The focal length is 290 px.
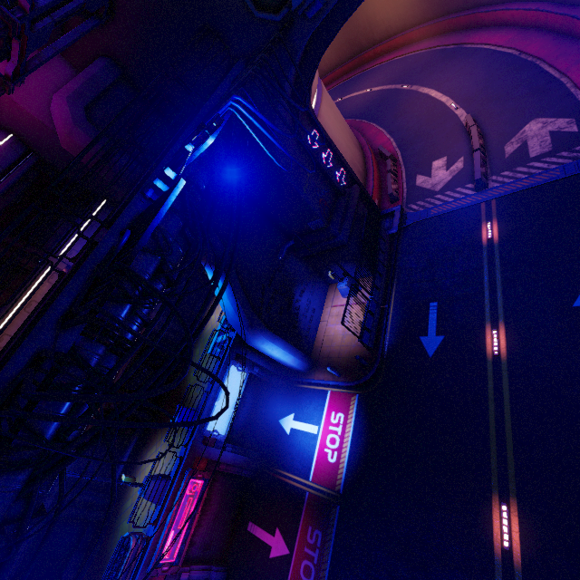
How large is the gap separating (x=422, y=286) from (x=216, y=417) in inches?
543

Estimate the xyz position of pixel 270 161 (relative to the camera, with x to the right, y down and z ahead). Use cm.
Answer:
(-91, -600, 1358)

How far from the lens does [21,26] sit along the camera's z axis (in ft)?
22.2

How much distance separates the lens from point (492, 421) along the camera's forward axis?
1066cm

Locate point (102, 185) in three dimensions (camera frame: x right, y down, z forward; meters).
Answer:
(-10.37, -5.80, 16.06)

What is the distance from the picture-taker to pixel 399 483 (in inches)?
454

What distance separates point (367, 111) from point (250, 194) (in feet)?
81.4

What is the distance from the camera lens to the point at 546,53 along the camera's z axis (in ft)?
61.8

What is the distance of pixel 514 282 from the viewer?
1276 centimetres

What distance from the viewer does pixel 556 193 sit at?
44.7 feet

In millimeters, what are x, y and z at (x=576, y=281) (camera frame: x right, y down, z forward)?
(11158, -335, 11281)

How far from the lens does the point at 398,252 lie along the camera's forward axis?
18.1m

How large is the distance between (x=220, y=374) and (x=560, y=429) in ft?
44.9

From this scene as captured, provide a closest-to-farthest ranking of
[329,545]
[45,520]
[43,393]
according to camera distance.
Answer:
[43,393]
[329,545]
[45,520]

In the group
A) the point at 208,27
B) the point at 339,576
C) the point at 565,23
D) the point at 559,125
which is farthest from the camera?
the point at 565,23

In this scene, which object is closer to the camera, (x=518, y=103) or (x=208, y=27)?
(x=208, y=27)

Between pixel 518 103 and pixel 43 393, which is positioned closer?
pixel 43 393

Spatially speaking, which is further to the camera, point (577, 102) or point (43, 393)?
point (577, 102)

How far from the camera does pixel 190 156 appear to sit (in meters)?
6.27

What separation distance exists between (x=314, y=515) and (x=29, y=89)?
22564mm

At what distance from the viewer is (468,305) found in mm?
13500

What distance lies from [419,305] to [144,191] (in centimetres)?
1356

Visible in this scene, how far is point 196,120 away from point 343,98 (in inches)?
1549
